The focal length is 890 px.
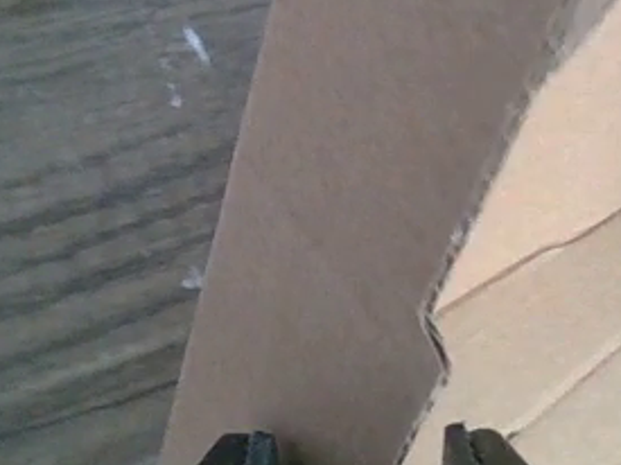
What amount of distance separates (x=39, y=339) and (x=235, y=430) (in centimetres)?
10.7

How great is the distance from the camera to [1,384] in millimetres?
201

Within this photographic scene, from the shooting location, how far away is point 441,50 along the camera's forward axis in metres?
0.071

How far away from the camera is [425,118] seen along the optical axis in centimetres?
7.4

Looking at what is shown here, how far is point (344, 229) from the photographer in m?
0.086

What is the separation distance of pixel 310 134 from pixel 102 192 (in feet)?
0.465

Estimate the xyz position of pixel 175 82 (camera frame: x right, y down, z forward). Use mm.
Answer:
(-35, -40, 232)

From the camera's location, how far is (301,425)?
102 mm

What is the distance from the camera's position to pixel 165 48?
23.3cm

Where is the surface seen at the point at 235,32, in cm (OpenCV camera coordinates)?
(-2.0, -5.5, 24.1)

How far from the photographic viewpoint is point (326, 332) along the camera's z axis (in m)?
0.093

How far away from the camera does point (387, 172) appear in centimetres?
7.9

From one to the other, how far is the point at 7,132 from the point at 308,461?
143 millimetres

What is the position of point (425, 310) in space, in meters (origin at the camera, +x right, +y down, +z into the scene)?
(0.011, 0.007, 0.081)

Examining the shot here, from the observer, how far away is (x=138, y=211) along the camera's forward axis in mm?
221

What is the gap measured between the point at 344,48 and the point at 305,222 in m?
0.020
